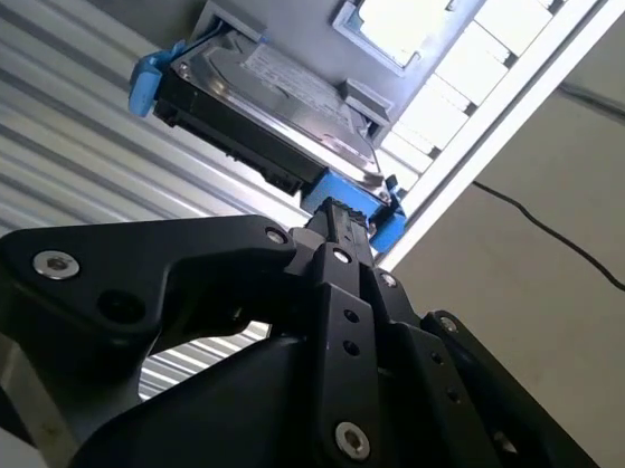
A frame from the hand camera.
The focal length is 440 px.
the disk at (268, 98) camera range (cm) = 18.0
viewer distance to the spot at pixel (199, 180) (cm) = 34.6
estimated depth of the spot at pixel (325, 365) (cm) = 7.6
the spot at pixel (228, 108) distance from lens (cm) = 16.2
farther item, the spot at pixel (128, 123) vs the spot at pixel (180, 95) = spot at pixel (128, 123)
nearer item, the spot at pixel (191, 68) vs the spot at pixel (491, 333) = spot at pixel (191, 68)
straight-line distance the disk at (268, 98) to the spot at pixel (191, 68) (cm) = 3.2
